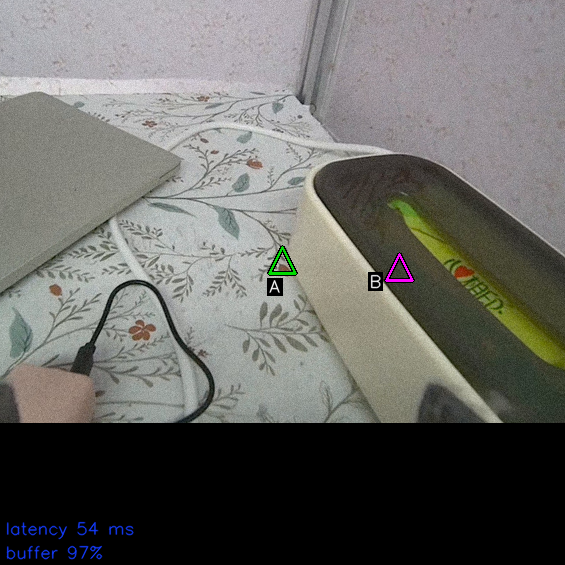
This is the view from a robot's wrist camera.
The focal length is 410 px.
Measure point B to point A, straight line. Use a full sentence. The segment joining point B and point A has a length of 10.6 centimeters.
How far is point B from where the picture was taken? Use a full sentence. From the lens, point B is about 22.0 centimeters away.
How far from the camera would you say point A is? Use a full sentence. From the viewpoint of this photo, point A is 30.8 centimeters away.
